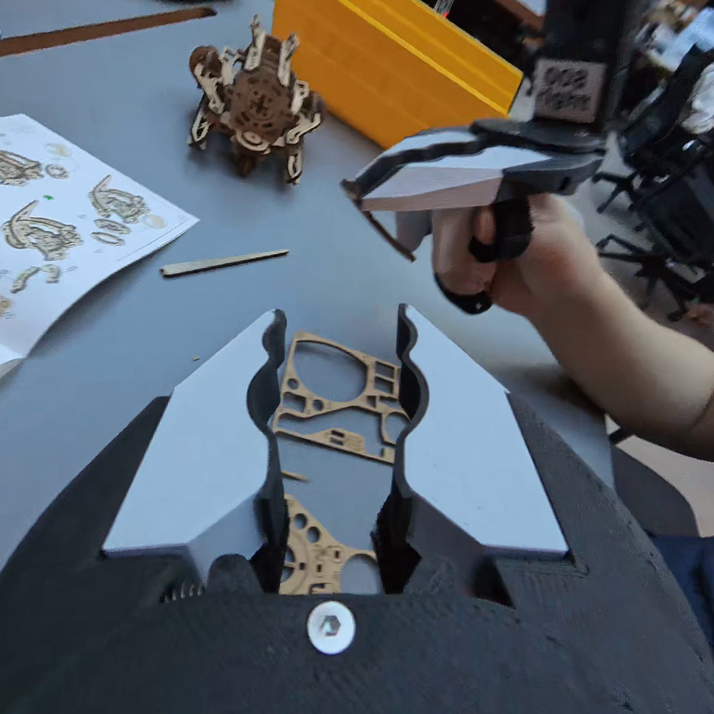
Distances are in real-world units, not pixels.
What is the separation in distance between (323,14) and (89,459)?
461 millimetres

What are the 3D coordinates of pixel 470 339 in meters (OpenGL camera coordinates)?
(0.097, 0.016, -0.353)

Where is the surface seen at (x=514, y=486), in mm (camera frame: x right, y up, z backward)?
(28, -23, -73)

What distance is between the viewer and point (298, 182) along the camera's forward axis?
34.2cm

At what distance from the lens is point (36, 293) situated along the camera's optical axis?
19.7 centimetres

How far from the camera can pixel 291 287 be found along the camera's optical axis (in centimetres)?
29.5

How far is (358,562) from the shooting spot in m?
0.210

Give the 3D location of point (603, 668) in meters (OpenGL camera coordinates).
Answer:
(0.030, -0.038, -0.052)

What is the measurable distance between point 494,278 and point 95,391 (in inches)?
9.87

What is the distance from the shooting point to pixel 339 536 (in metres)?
0.213

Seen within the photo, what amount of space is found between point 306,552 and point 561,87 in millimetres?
290

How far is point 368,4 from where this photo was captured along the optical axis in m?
0.536

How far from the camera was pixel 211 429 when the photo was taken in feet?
0.275

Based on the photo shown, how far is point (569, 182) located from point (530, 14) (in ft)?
4.971

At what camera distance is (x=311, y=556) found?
0.651 feet

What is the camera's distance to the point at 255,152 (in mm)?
316
